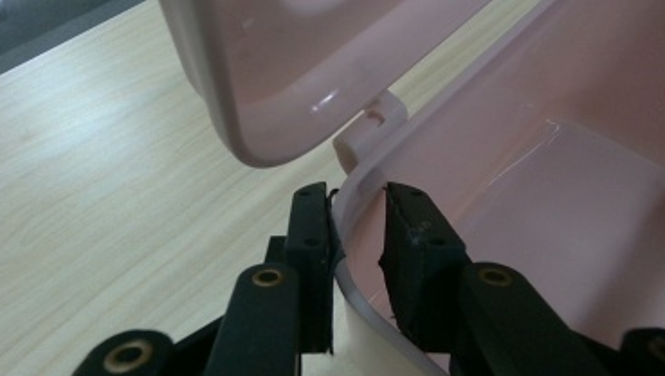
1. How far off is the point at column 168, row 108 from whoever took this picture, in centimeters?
28.1 centimeters.
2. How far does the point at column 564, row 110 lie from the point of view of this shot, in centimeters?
25.3 centimeters.
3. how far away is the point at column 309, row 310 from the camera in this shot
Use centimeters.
7.4 centimeters.
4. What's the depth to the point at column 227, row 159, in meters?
0.254 meters.
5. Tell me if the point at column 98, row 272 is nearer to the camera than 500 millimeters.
Yes.
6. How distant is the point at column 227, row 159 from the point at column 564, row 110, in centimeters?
22.0 centimeters.
